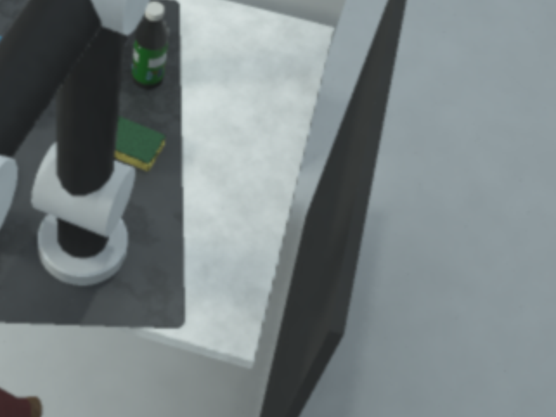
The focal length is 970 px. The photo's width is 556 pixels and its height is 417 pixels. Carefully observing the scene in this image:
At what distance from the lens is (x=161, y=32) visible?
1.589 m

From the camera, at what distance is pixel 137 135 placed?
63.06 inches

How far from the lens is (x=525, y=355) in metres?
2.290

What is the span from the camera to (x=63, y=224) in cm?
138.4

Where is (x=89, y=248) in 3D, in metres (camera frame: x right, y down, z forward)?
(-0.282, 0.059, 1.429)

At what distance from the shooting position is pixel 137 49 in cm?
161.8

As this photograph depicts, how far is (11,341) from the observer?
2.070 meters

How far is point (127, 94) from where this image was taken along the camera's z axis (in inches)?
66.08

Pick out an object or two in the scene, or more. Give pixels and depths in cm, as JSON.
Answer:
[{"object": "bottle", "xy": [149, 49], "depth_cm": 160.4}, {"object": "sponge", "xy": [137, 144], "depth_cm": 159.2}]

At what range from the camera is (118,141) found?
1.589 m
